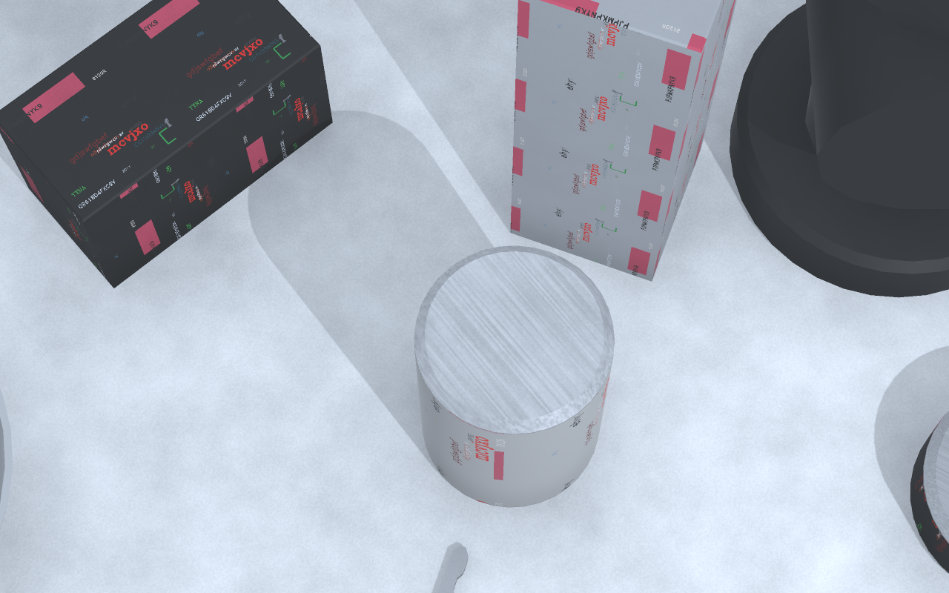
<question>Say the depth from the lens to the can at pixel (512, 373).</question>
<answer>Roughly 0.720 m</answer>
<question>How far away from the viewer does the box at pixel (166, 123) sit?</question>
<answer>Roughly 0.798 m</answer>
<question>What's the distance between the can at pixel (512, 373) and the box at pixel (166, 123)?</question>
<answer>Roughly 0.187 m</answer>
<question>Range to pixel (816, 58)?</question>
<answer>Roughly 0.747 m</answer>
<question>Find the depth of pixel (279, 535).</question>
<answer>Roughly 0.811 m</answer>
